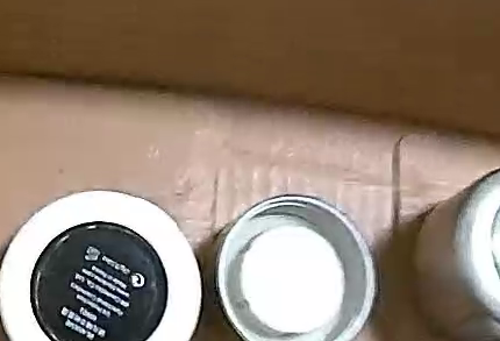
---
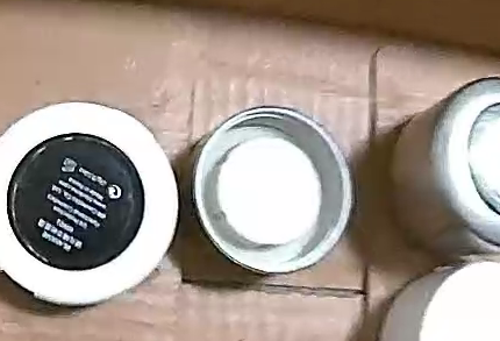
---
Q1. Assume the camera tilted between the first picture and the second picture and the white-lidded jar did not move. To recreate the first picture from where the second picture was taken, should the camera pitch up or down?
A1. Up.

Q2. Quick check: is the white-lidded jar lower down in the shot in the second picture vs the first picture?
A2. No.

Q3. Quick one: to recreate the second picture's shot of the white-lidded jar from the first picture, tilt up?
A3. No.

